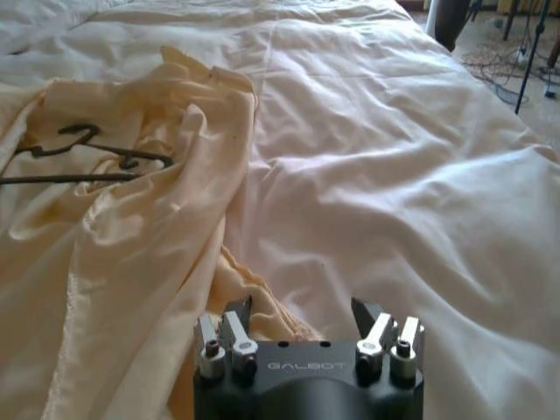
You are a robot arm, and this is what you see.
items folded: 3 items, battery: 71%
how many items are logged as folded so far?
3 items

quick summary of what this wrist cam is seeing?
A robot gripper is over a bed with pale, wrinkled bedding, with a shiny peach-yellow garment and dark hanger on the left.

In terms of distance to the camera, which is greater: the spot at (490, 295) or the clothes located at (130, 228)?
the clothes located at (130, 228)

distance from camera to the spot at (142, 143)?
about 40.1 centimetres

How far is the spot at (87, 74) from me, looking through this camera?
about 58.1 centimetres

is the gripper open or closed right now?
It's open, with the two fingers apart.

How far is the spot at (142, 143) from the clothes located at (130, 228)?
about 16.9 centimetres

